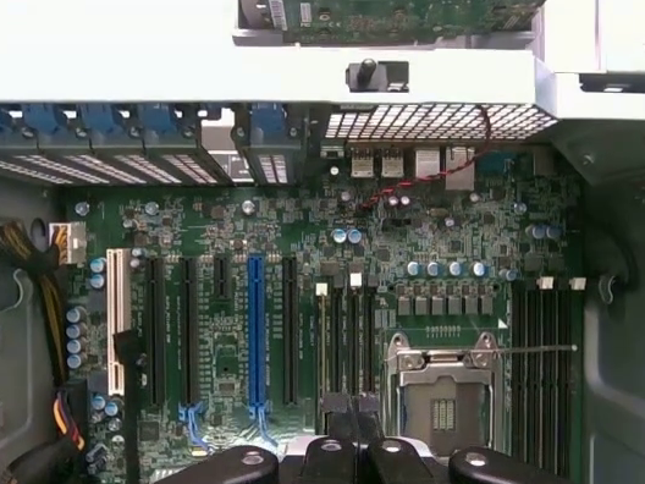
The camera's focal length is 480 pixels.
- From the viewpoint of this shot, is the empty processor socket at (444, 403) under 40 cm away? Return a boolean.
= True
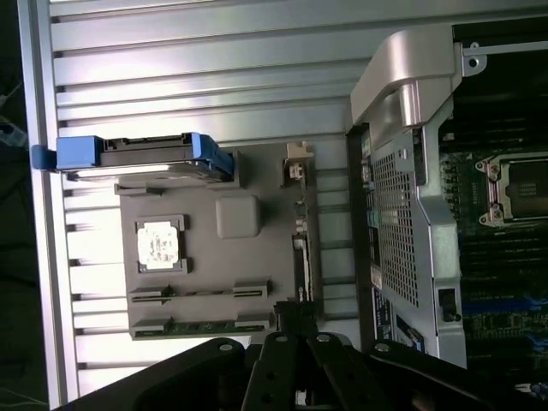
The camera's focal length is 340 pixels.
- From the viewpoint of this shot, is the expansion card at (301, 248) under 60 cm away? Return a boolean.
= True
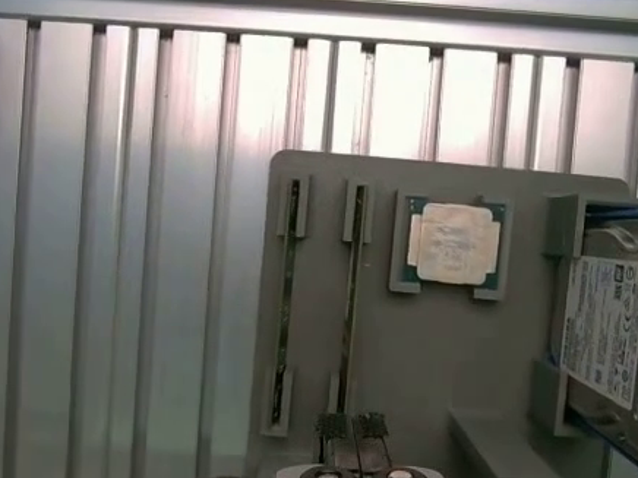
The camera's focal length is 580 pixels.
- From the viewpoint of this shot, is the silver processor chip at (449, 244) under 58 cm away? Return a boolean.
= True
